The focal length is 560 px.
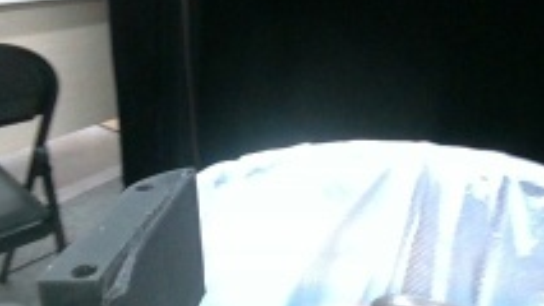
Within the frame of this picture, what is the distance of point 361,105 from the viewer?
1529mm

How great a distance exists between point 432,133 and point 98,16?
1122 mm

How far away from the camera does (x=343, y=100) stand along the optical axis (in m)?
1.560

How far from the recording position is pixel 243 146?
1817mm

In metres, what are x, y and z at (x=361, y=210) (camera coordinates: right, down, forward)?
(0.046, 0.029, 0.276)

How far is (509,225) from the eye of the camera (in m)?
0.263

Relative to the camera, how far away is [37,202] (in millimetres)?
1173

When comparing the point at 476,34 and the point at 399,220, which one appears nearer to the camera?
the point at 399,220

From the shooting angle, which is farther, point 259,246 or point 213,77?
point 213,77

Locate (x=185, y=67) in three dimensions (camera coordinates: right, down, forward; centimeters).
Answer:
(-25.4, -25.6, 171.1)

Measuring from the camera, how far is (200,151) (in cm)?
191.2

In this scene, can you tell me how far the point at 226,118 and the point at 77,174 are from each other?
646mm

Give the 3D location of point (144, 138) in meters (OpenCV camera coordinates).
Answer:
(-0.378, -0.041, 1.727)

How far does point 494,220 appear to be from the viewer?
10.48 inches

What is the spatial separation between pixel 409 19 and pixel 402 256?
1.186 m

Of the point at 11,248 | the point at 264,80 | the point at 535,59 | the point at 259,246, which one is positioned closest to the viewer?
the point at 259,246

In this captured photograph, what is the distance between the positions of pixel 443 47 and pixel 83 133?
160.5 cm

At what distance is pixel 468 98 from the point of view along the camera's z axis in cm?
133.8

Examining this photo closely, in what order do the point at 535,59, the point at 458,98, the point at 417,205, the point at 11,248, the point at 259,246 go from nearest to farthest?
1. the point at 259,246
2. the point at 417,205
3. the point at 11,248
4. the point at 535,59
5. the point at 458,98

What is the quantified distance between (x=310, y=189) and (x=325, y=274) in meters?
0.050

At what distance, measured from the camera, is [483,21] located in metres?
1.262

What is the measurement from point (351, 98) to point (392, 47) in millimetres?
192
